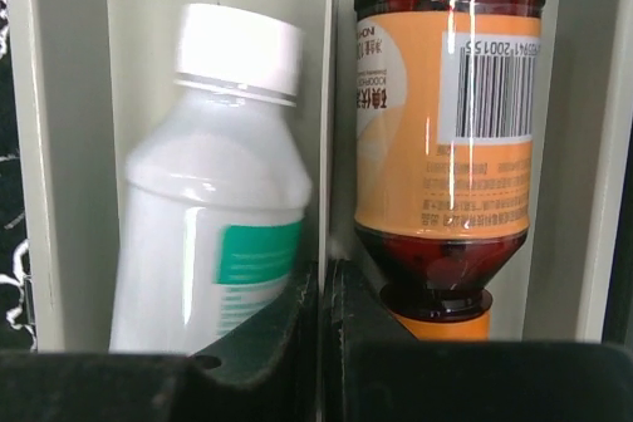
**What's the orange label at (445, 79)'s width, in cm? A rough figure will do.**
Approx. 4 centimeters

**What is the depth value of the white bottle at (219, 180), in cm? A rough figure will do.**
Approx. 11 centimeters

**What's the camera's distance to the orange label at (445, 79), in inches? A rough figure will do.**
Approx. 4 inches

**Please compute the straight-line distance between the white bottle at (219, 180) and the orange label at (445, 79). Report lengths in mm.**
Approx. 55 millimeters

